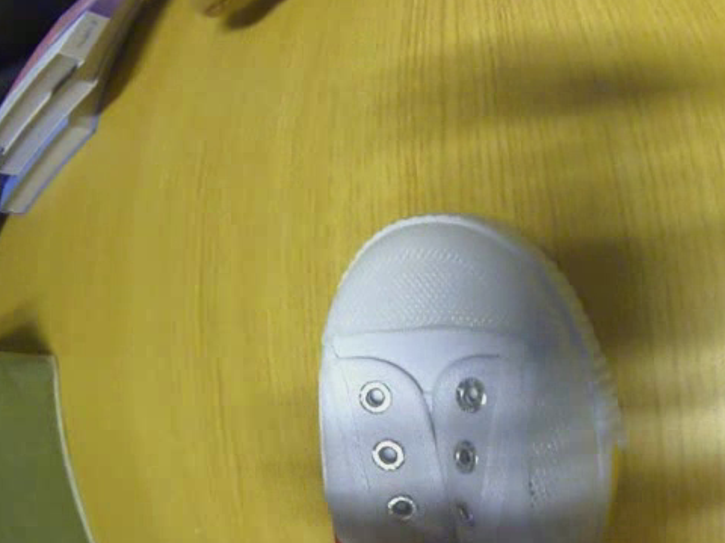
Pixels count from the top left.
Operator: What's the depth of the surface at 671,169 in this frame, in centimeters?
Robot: I'd estimate 13.9 cm.
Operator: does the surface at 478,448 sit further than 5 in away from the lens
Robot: No.
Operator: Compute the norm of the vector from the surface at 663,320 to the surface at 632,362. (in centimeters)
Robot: 1.9 cm
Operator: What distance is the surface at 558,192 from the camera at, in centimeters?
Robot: I'd say 15.9 cm.
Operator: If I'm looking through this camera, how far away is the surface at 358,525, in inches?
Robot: I'd say 4.9 in.
